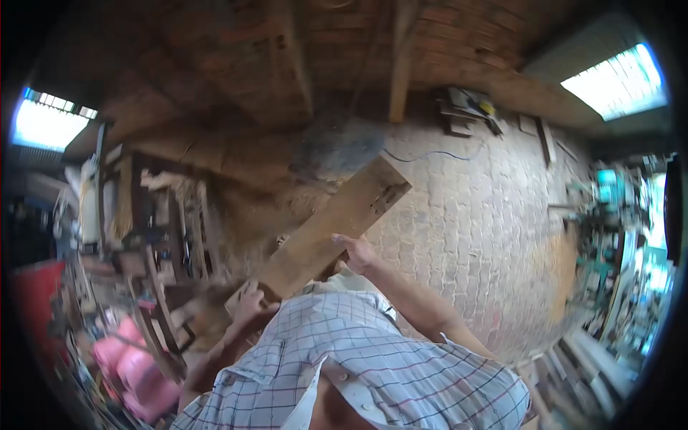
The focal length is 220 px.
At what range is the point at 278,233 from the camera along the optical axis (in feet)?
4.389

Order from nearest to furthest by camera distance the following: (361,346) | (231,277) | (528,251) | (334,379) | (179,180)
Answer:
(334,379)
(361,346)
(179,180)
(231,277)
(528,251)

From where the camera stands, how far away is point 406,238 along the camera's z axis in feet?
4.582

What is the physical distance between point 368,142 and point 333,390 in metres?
0.876

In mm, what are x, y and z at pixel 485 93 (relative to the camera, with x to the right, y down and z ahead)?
(999, -836, 1179)

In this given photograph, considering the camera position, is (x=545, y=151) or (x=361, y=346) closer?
(x=361, y=346)

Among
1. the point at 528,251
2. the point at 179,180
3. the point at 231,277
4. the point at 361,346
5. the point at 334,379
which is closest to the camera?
the point at 334,379

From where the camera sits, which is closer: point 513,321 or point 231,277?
point 231,277

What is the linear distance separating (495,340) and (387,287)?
2.048 metres

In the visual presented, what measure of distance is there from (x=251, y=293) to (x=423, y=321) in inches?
17.13

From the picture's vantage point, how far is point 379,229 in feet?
4.544

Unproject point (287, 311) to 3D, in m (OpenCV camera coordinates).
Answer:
(-0.118, 0.208, 0.410)

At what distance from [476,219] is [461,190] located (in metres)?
0.249

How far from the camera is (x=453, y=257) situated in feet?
4.688

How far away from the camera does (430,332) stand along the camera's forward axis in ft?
1.285

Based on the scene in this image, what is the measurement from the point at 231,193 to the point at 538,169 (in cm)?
258.0

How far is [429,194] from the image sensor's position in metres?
1.408

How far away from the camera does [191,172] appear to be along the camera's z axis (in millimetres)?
1095

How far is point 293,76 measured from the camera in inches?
30.62

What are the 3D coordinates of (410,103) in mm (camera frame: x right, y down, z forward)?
(419, -688, 1256)

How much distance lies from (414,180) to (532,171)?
1262 mm

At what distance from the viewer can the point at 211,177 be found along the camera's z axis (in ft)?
4.359
